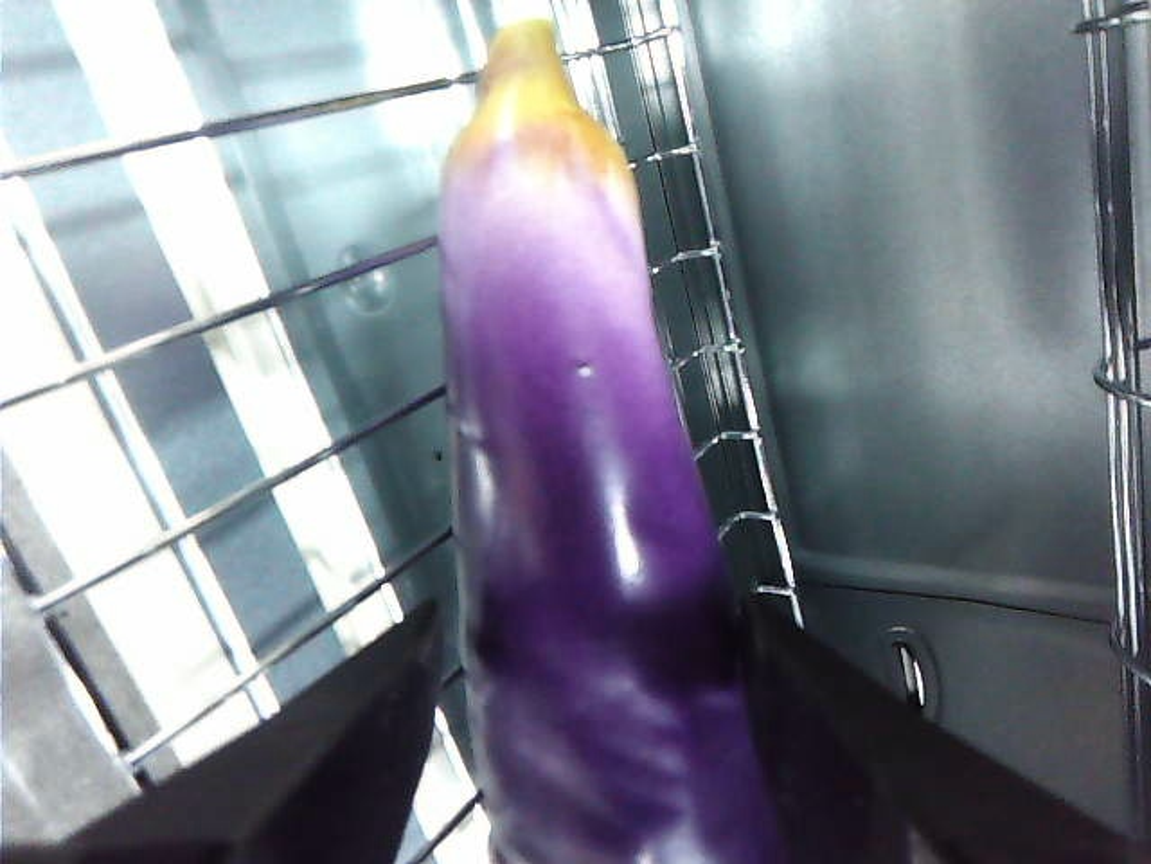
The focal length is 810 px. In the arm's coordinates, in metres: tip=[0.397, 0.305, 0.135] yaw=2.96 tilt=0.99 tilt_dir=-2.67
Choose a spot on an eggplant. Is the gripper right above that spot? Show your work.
Eggplant: at (576, 506)
Spot straight below the gripper: (596, 624)
Error right in the image: about -0.017 m
Error up in the image: about 0.016 m
Image right, in the arm's axes = (cos(yaw), sin(yaw)) = (cos(2.96), sin(2.96)) = (-0.984, 0.181)
Image up, in the arm's axes = (-sin(yaw), cos(yaw)) = (-0.181, -0.984)
Move = error right * image right + error up * image up = -0.017 * (-0.984, 0.181) + 0.016 * (-0.181, -0.984) = (0.014, -0.019) m
Target = tip + move = (0.397, 0.305) + (0.014, -0.019) = (0.411, 0.286) m
Length of the move = sqrt(0.014^2 + (-0.019)^2) = 0.024 m
Lined up (within 0.02 m)? 0.024 >= 0.02, so no
